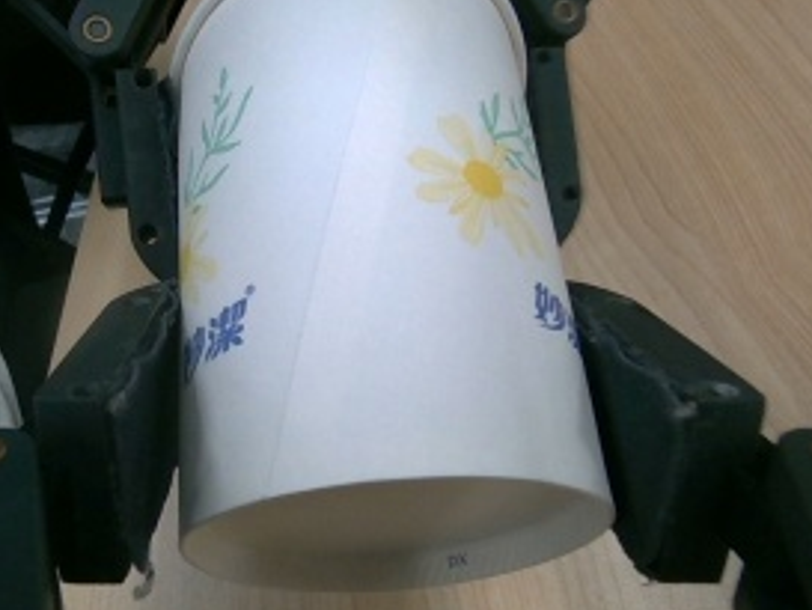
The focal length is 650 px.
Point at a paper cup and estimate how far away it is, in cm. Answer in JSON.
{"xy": [391, 468], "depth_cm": 5.9}
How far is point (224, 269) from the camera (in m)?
0.075
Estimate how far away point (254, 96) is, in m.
0.083
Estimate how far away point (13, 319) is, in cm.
35.1
